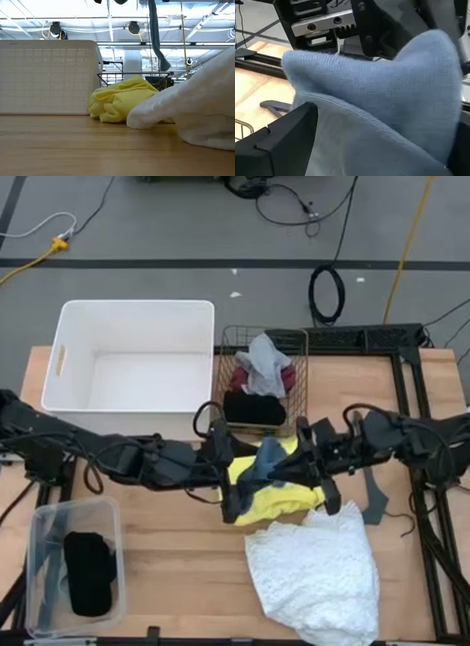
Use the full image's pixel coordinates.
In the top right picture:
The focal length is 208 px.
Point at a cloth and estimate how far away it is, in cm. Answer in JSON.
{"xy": [388, 91], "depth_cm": 8.2}
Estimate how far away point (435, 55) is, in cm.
8.0
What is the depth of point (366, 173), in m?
0.091
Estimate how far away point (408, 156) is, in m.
0.081
